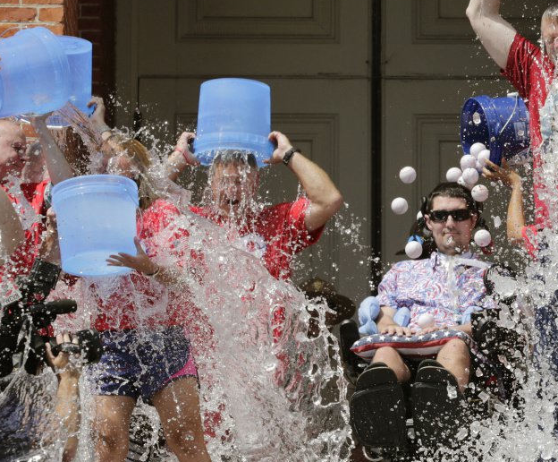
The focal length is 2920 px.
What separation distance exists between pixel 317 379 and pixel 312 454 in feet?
1.59

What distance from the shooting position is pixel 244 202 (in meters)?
10.9

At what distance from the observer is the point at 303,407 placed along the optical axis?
11344 mm

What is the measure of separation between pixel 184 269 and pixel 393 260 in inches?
286

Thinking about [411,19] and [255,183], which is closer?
[255,183]

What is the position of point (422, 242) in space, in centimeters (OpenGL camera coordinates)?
(61, -5, -1234)

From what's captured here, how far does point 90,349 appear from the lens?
358 inches

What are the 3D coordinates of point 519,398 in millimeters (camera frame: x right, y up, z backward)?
(901, -629, -10955)

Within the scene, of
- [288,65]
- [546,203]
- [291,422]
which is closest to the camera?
[546,203]

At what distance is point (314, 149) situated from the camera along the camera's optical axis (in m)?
18.2

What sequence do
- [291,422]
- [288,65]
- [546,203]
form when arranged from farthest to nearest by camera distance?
[288,65] → [291,422] → [546,203]

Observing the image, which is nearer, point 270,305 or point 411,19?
point 270,305

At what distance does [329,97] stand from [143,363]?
27.5 ft

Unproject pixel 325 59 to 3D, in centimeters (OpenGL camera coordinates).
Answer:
(29, 107, -1830)

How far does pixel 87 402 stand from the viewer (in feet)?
33.3

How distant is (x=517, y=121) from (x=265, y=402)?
1.44m

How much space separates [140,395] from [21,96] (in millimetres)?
1128

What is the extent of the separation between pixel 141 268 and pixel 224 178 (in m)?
1.34

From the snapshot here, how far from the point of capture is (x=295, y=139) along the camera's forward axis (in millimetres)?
18199

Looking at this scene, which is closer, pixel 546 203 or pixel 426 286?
pixel 546 203

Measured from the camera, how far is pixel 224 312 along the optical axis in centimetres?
1095

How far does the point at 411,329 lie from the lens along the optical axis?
11.6m

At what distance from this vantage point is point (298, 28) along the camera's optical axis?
59.9 ft
